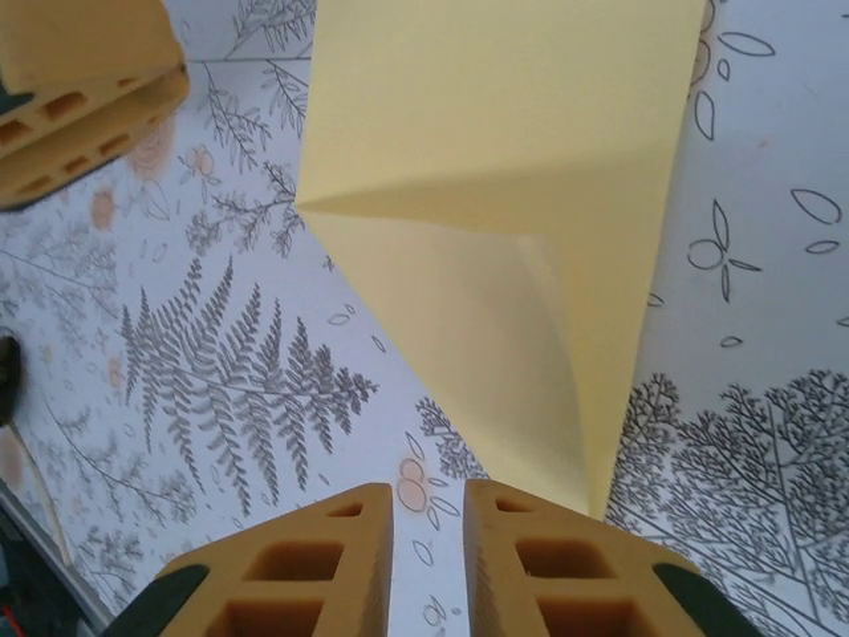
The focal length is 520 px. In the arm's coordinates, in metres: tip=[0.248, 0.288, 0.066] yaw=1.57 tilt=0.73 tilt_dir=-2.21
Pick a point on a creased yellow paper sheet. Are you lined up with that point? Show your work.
Creased yellow paper sheet: pixel (491, 146)
Going straight down, the gripper lands at: (540, 442)
Error right in the image ≈ -0.012 m
Error up in the image ≈ 0.076 m
Image right, in the arm's axes = (cos(yaw), sin(yaw)) = (cos(1.57), sin(1.57)) = (0.001, 1.000)
Image up, in the arm's axes = (-sin(yaw), cos(yaw)) = (-1.000, 0.001)
Move = error right × image right + error up × image up = -0.012 × (0.001, 1.000) + 0.076 × (-1.000, 0.001) = (-0.076, -0.012) m
Target = tip + move = (0.248, 0.288) + (-0.076, -0.012) = (0.172, 0.276) m
Distance to move = √((-0.076)² + (-0.012)²) = 0.077 m
Lined up (within 0.02 m)? 0.077 ≥ 0.02, so no
